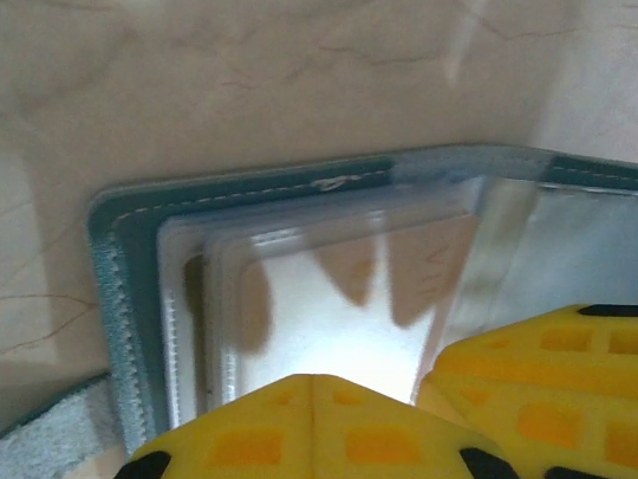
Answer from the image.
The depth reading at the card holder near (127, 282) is 7.9 centimeters.
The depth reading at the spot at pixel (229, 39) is 6.9 centimeters.
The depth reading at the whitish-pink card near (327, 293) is 9.4 centimeters.
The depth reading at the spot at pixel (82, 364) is 8.8 centimeters.
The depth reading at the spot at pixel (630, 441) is 7.7 centimeters.
